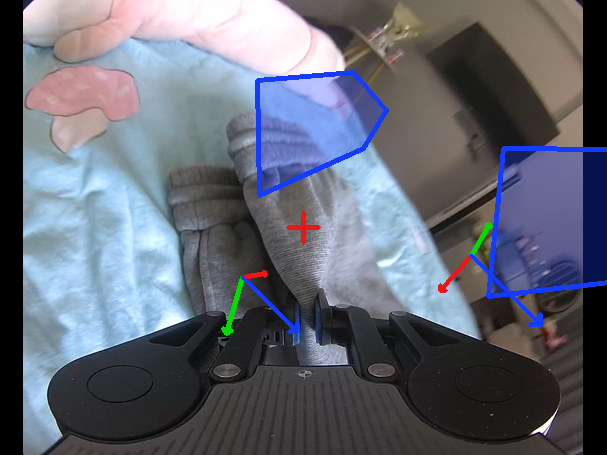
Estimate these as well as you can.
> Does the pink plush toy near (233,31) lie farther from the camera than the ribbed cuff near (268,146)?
yes
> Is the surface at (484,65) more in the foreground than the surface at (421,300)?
no
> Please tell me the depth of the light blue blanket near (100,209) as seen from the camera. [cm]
14.4 cm
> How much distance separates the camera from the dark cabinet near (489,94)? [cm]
127.7 cm
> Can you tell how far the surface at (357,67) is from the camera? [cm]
172.9 cm
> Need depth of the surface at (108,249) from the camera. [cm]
14.0 cm
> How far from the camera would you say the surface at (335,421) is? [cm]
4.4 cm
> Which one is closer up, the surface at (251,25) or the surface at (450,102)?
the surface at (251,25)
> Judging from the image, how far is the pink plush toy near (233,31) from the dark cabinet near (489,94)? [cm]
178.3 cm
